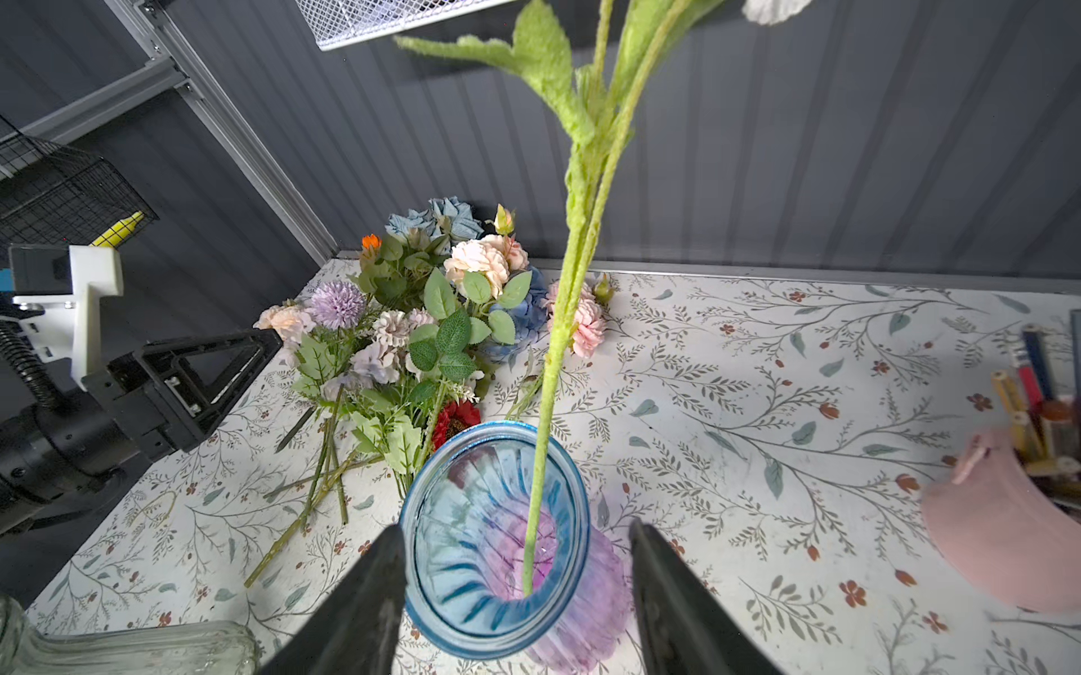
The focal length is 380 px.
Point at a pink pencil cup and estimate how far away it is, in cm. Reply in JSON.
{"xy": [966, 504], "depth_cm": 26.1}
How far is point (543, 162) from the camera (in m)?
0.534
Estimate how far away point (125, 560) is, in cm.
50.5
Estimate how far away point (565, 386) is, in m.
0.479
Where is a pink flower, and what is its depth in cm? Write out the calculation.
Pixel: (474, 256)
Edge pixels: (446, 260), (508, 273)
Size in the image = √((508 - 446)² + (273 - 260)²) = 63 px
True size ≈ 7.4 cm
Depth = focal length · true size / size in the image = 380 · 7.4 / 63 = 44.6 cm
